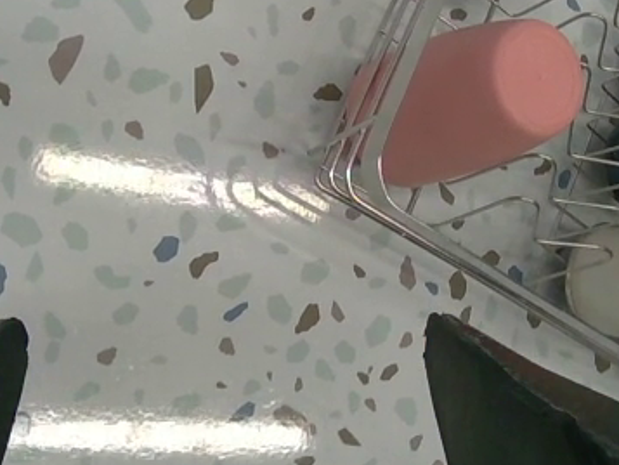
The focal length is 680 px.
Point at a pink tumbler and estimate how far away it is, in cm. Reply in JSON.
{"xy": [498, 87], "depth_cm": 28.5}
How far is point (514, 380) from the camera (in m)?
0.102
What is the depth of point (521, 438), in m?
0.096
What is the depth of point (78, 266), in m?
0.347
